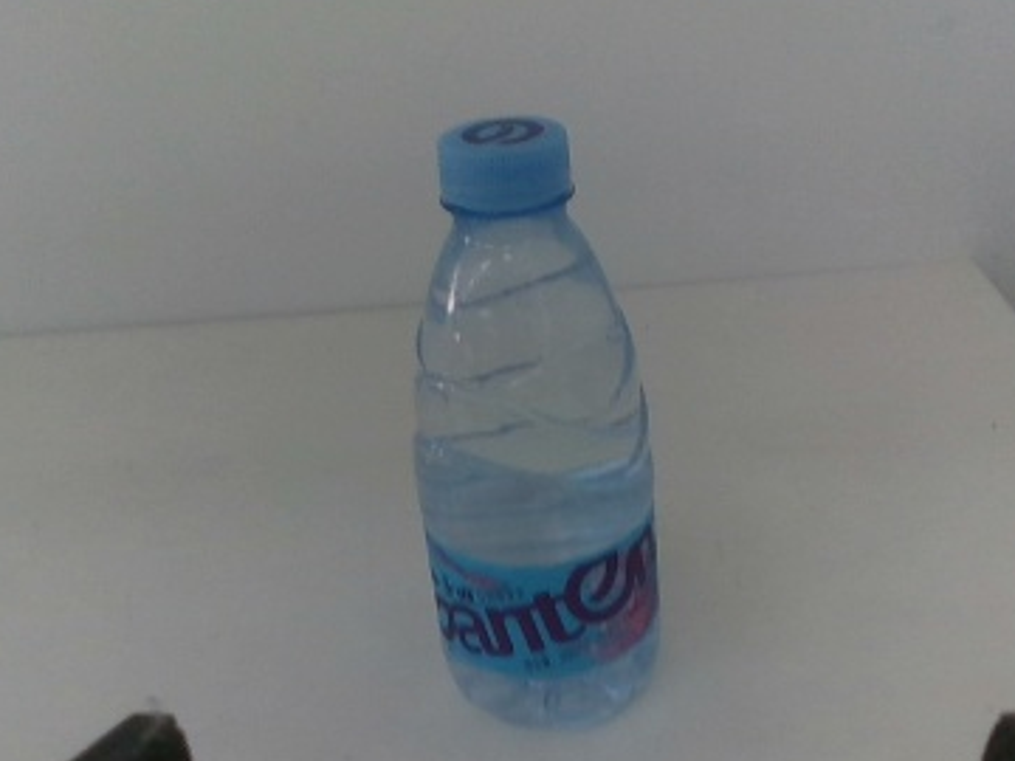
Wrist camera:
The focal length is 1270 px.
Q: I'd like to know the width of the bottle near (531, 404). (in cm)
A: I'd estimate 6.1 cm.
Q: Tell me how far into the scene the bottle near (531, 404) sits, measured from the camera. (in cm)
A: The depth is 31.7 cm.
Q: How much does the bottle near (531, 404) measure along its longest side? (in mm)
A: It comes to about 166 mm.
